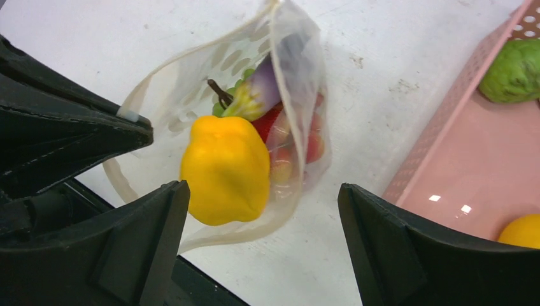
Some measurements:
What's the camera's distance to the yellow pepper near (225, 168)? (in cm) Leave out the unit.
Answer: 17.7
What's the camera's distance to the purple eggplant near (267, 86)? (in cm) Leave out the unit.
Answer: 22.6
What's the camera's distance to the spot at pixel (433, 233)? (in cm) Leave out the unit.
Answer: 7.8
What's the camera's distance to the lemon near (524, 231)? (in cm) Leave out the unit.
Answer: 29.4
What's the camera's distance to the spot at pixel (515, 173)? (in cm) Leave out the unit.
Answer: 33.6
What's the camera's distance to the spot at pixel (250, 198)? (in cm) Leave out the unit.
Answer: 19.7
